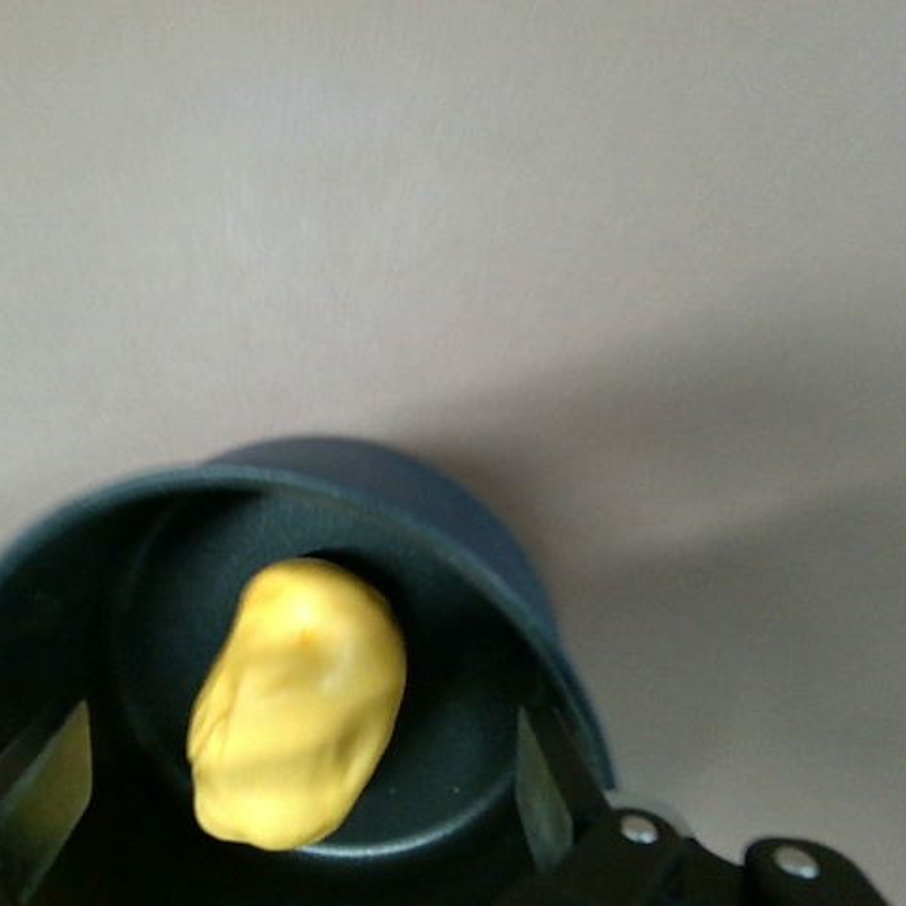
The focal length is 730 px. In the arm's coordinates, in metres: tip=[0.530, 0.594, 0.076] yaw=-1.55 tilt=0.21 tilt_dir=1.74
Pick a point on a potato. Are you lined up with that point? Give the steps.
Potato: at (299, 704)
Where the gripper would land: (337, 671)
Error right in the image ≈ -0.009 m
Error up in the image ≈ -0.008 m
Image right, in the arm's axes = (cos(yaw), sin(yaw)) = (cos(-1.55), sin(-1.55)) = (0.021, -1.000)
Image up, in the arm's axes = (-sin(yaw), cos(yaw)) = (1.000, 0.021)
Move = error right · image right + error up · image up = -0.009 · (0.021, -1.000) + (-0.008) · (1.000, 0.021) = (-0.008, 0.009) m
Target = tip + move = (0.530, 0.594) + (-0.008, 0.009) = (0.522, 0.603) m
Distance to move = √((-0.008)² + 0.009²) = 0.012 m
Lined up (within 0.02 m)? 0.012 < 0.02, so yes
